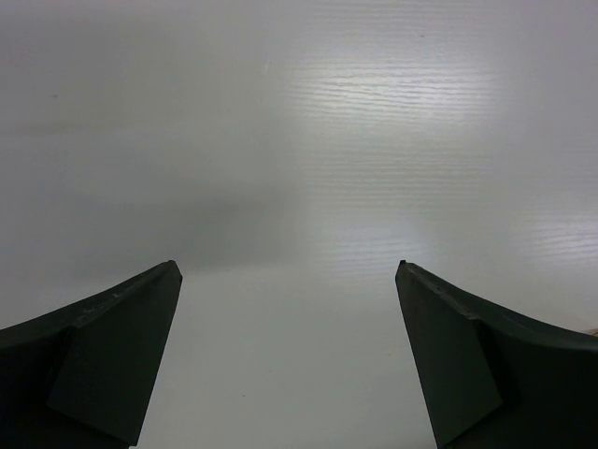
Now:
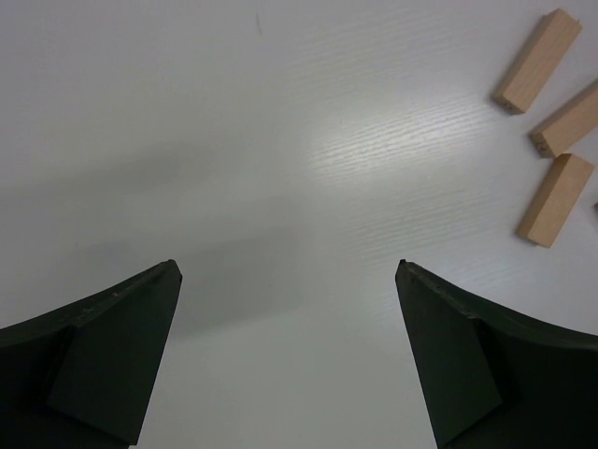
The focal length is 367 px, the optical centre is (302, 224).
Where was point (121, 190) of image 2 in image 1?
[128, 39]
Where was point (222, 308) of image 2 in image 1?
[223, 220]
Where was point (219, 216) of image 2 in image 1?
[246, 109]
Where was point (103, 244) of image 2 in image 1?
[90, 105]
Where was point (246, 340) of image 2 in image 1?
[240, 262]
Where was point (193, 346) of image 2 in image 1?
[179, 255]
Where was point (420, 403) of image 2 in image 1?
[398, 361]
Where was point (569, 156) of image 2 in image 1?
out of view
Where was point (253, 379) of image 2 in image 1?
[238, 304]
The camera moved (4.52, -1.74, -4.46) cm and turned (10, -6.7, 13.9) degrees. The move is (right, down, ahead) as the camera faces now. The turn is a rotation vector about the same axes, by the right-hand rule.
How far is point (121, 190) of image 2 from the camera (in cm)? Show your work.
Match in image 1: (128, 39)
Lens distortion: small
With the camera's turn undone = (128, 39) rotated by (-10, 6.7, -13.9) degrees = (159, 156)
Shift in x = 159 - 121 = 38 px
Pixels from centre = 159 - 302 = -143 px
Depth = (focal length * move right - pixels from centre * move ahead) / shift = (367 * 4.52 - (-143) * (-4.46)) / 38 = (1658.84 - 637.78) / 38 = 1021.06 / 38 = 26.9 cm
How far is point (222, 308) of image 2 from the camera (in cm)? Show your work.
Match in image 1: (223, 220)
Lens distortion: small
With the camera's turn undone = (223, 220) rotated by (-10, 6.7, -13.9) degrees = (275, 298)
Shift in x = 275 - 222 = 53 px
Pixels from centre = 275 - 302 = -27 px
Depth = (focal length * move right - pixels from centre * move ahead) / shift = (367 * 4.52 - (-27) * (-4.46)) / 53 = (1658.84 - 120.42) / 53 = 1538.42 / 53 = 29.0 cm
